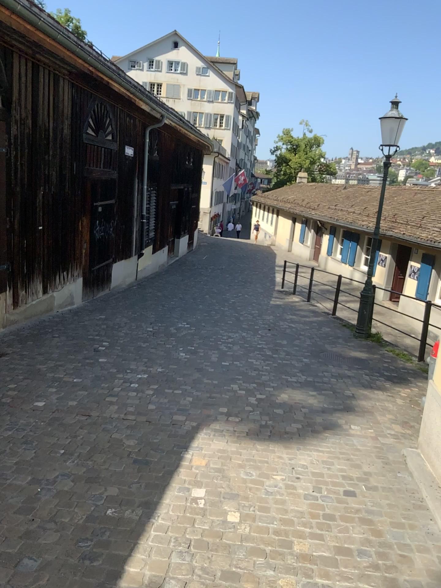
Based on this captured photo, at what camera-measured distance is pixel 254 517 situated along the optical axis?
9.11 feet

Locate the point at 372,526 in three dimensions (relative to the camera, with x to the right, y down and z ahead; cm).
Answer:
(85, 131, 276)

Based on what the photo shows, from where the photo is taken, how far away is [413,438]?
13.9 ft

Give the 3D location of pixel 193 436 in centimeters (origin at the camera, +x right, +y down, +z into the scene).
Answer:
(-22, 114, 388)

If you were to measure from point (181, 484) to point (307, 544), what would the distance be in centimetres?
89

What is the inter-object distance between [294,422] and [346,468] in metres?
0.91

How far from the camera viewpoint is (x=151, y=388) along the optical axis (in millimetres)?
4988

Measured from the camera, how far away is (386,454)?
150 inches

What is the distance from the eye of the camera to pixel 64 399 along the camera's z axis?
4.48m

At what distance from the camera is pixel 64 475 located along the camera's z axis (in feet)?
10.2

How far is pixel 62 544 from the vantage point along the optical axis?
244cm

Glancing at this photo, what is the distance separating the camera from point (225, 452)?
3.61 meters

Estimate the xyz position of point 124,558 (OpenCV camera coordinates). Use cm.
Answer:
(-47, 128, 237)

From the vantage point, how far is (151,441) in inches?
147

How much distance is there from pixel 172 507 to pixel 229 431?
1251 mm
